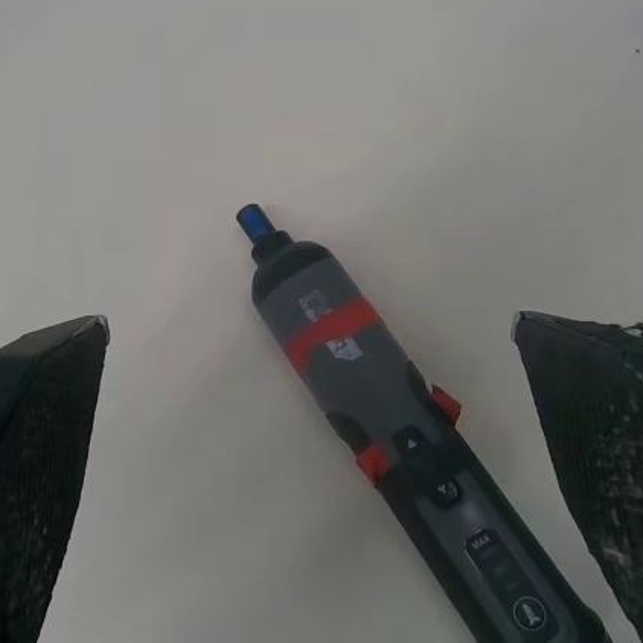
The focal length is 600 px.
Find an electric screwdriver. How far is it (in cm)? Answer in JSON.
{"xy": [509, 593], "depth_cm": 15.9}
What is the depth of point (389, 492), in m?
0.178
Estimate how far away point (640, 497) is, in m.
0.069
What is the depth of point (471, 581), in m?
0.163
